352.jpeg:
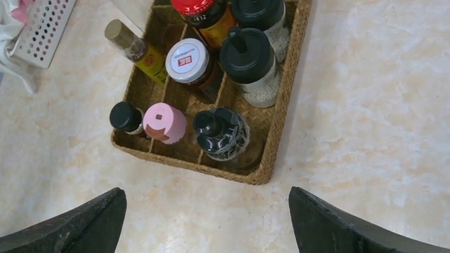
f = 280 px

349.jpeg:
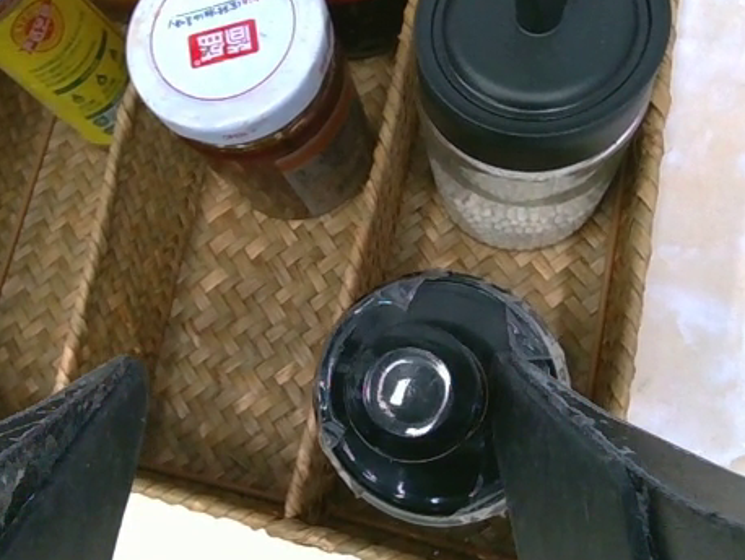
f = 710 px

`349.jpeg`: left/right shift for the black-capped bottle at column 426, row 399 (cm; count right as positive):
2.2
